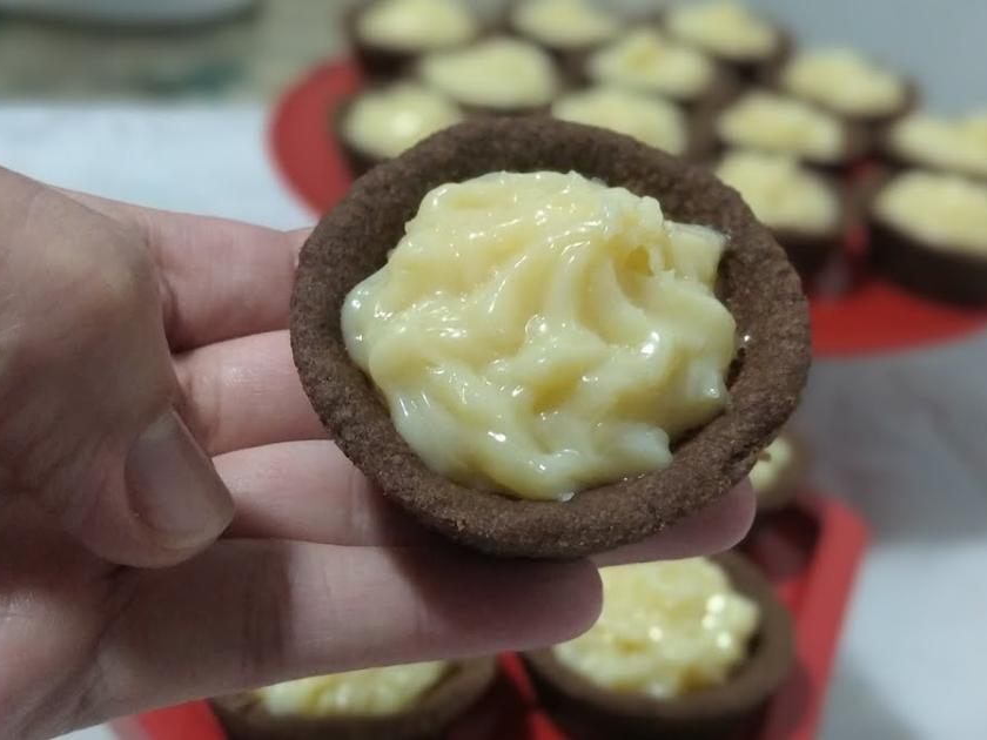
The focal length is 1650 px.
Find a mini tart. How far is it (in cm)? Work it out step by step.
Position in the image: (596, 506)
Edges: (295, 295), (803, 383)
Span in the image = √((803 - 295)² + (383 - 295)²) = 516 px
Physical span ≈ 6.1 cm
Depth = focal length × physical span / span in the image = 1650 × 6.1 / 516 = 19.5 cm
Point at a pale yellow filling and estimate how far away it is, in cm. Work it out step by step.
Position in the image: (543, 333)
Edges: (343, 330), (732, 336)
Span in the image = √((732 - 343)² + (336 - 330)²) = 389 px
Physical span ≈ 4.5 cm
Depth = focal length × physical span / span in the image = 1650 × 4.5 / 389 = 19.1 cm
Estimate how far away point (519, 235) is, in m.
0.19
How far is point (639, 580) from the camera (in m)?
0.27
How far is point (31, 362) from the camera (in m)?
0.17
